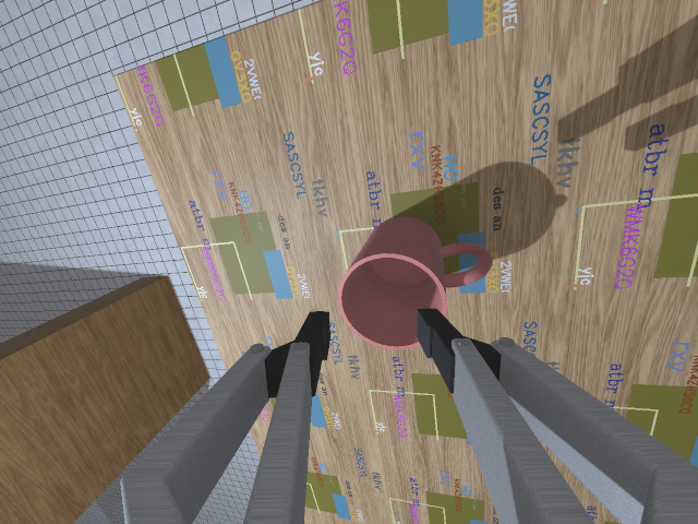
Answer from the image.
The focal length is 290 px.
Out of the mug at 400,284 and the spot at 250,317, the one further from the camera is the spot at 250,317.
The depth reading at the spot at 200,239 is thirty-seven centimetres.
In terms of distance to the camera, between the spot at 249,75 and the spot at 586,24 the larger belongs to the spot at 249,75.
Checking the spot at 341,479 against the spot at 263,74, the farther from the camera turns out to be the spot at 341,479.
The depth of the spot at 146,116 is thirty-two centimetres.
